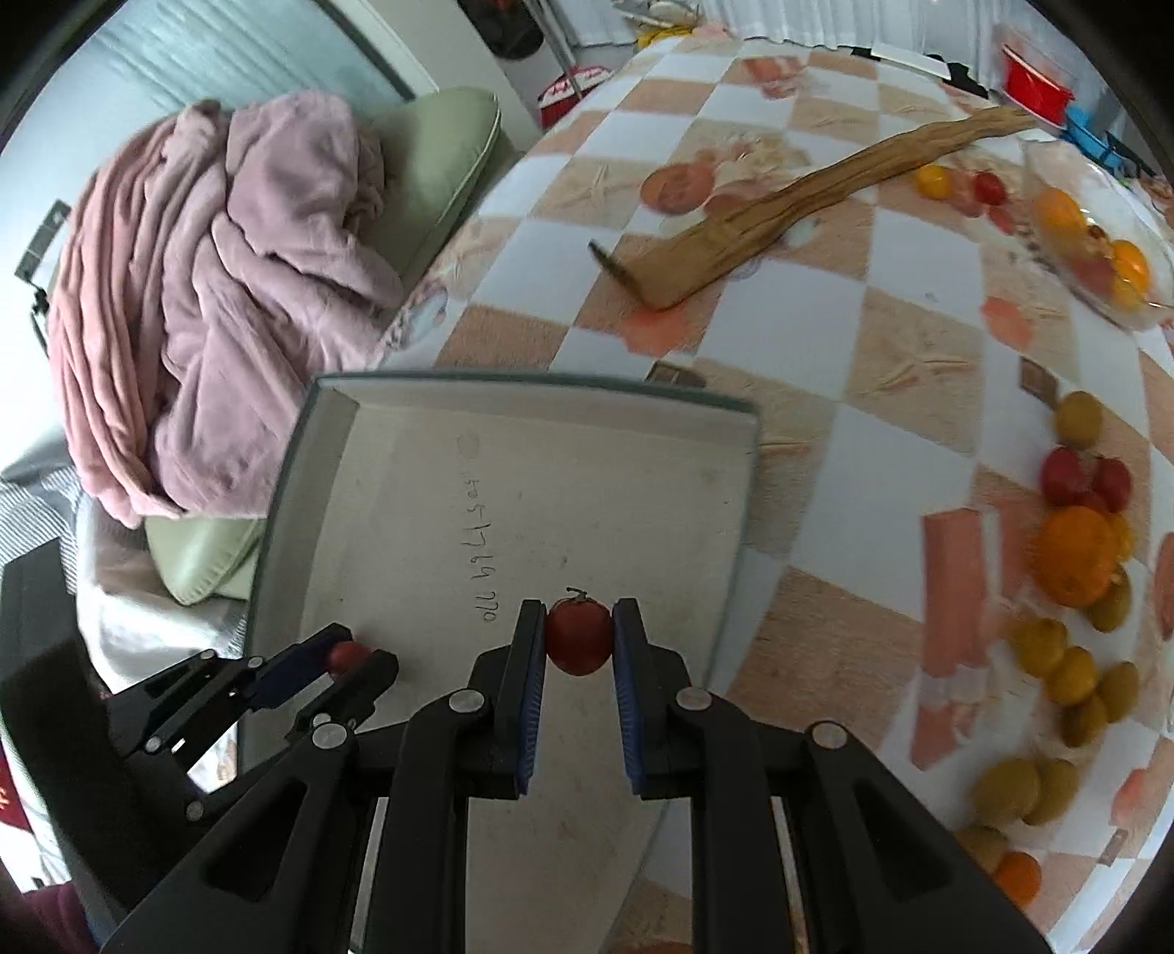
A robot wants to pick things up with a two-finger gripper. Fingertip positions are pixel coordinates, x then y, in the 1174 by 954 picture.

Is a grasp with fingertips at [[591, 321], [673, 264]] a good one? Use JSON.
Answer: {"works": true}

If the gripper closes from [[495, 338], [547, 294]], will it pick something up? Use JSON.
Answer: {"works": false, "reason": "misses"}

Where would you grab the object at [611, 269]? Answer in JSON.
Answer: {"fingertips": [[597, 305], [649, 263]]}

